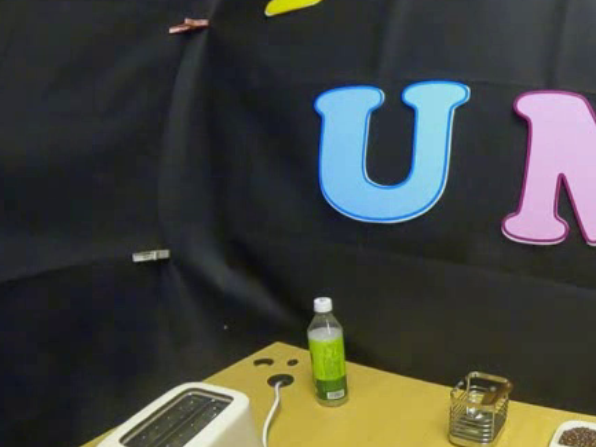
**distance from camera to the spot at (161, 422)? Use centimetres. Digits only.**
47

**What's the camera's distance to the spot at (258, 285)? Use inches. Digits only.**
44

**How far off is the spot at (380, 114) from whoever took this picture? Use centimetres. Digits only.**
87

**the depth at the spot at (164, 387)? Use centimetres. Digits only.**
116

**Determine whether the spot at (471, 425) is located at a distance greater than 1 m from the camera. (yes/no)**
No

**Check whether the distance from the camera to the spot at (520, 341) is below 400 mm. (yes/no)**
No

